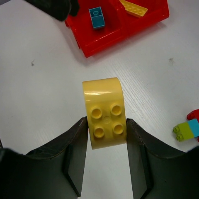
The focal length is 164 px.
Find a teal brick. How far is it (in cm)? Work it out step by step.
Location: (96, 17)
Edge pixels: (94, 7), (99, 28)
Apparent span = sqrt((99 - 94)^2 + (28 - 7)^2) = 22 px
Physical span ≈ 5.5 cm
Distance = focal length * physical span / apparent span = 164 * 5.5 / 22 = 41.0 cm
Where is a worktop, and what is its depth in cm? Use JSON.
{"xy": [29, 91], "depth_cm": 40.2}
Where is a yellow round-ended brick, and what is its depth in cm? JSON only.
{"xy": [103, 104], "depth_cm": 13.1}
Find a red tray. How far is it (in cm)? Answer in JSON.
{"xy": [100, 43], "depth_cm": 38.9}
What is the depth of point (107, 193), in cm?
30.5
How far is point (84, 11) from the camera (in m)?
0.474
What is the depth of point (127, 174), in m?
0.313
